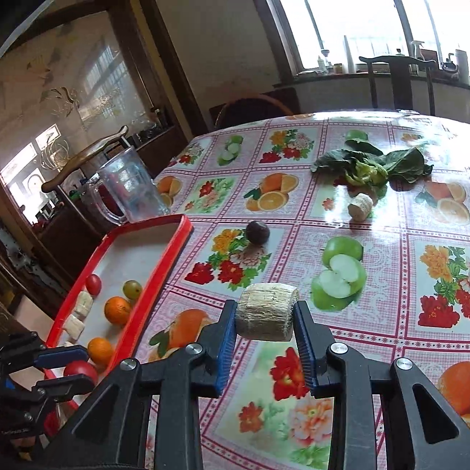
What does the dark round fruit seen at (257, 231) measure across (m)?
0.027 meters.
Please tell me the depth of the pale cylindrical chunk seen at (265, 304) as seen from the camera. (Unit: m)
0.107 meters.
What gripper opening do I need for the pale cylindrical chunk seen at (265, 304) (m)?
0.028 meters.
